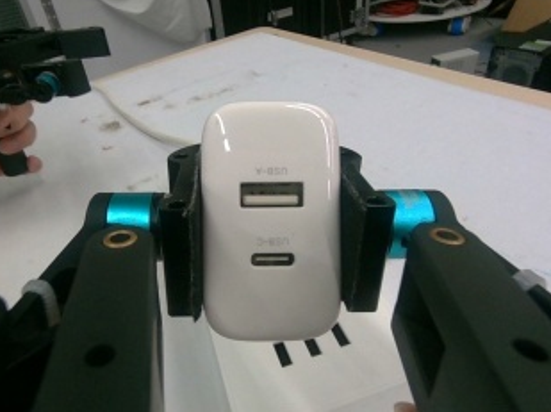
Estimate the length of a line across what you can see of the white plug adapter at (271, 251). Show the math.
Real span ≈ 6.0 cm
Opposite edges: (271, 102), (271, 339)
Span in the image = 339 − 102 = 237 px
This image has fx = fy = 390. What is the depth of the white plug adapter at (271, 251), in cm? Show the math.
Distance = focal length × real span ÷ span in the image = 390 × 6.0 ÷ 237 = 9.9 cm
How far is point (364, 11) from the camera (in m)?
2.388
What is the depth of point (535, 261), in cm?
23.0
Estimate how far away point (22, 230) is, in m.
0.324
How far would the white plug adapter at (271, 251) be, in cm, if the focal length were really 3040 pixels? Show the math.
Distance = focal length × real span ÷ span in the image = 3040 × 6.0 ÷ 237 = 77.0 cm
